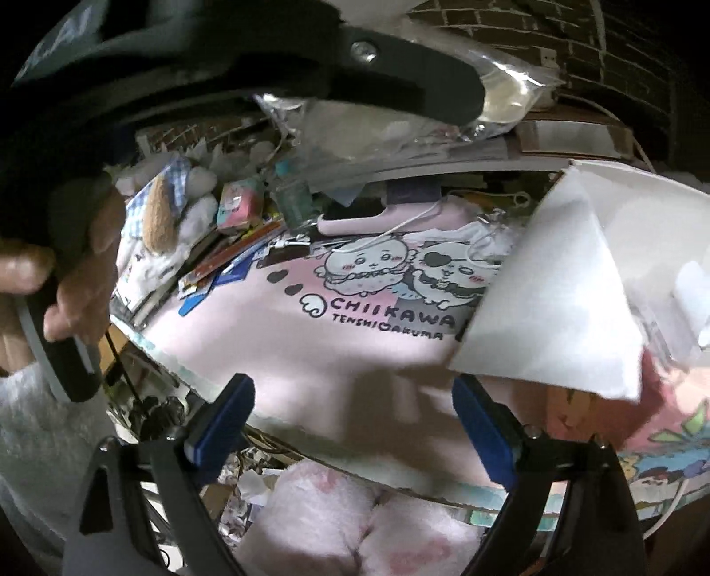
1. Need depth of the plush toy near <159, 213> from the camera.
It's 28.8 centimetres away.
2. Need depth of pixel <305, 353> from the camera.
It's 23.8 centimetres away.
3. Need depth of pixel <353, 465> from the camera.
It's 15.9 centimetres away.
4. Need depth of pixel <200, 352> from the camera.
It's 26.9 centimetres away.
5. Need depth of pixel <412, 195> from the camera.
It's 34.1 centimetres away.
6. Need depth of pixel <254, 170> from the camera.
It's 49.8 centimetres away.
